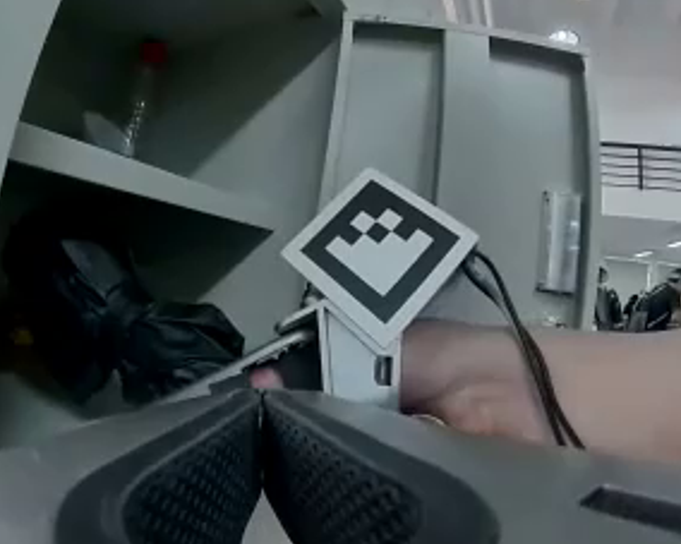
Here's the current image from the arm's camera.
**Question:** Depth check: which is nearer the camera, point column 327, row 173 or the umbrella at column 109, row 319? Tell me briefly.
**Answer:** Going with the umbrella at column 109, row 319.

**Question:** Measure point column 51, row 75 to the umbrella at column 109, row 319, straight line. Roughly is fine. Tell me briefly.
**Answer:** Estimated: 0.39 m.

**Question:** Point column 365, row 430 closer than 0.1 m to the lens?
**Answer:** yes

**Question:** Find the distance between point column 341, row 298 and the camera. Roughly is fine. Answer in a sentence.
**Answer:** It's 0.16 m away.

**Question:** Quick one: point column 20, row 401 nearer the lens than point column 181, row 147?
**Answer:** yes

